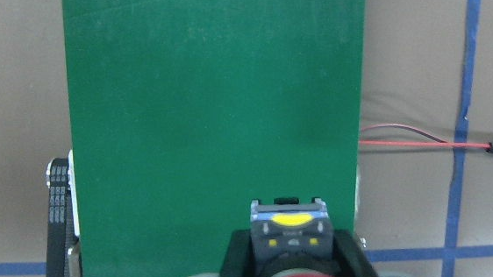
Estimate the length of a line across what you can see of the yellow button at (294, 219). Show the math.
Physical size ~ 1.5 cm
Opposite edges: (272, 219), (312, 219)
Size in the image = 312 - 272 = 40 px
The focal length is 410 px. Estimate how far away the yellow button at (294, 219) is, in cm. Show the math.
Depth = focal length * physical size / size in the image = 410 * 1.5 / 40 = 15.4 cm
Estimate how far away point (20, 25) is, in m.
0.265
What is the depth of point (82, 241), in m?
0.216
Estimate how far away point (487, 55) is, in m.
0.289
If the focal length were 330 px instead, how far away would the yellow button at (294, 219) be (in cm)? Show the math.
Depth = focal length * physical size / size in the image = 330 * 1.5 / 40 = 12.4 cm
